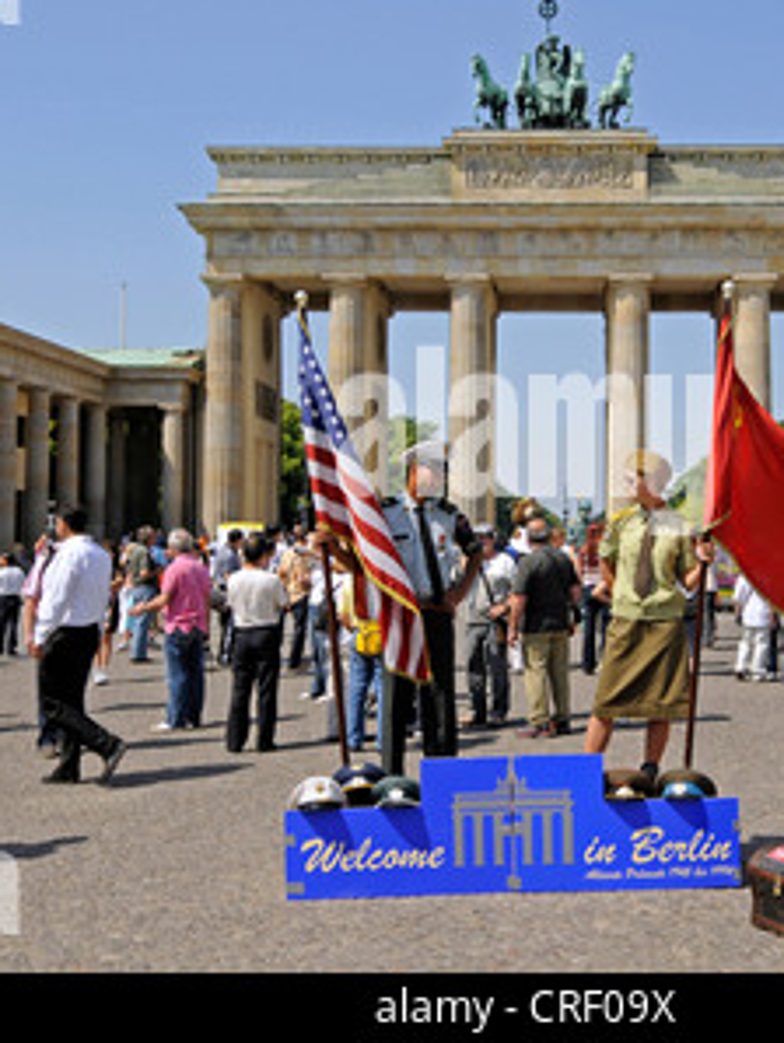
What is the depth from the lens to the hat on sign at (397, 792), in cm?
659.2
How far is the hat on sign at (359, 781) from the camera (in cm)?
675.4
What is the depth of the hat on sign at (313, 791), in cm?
654.7
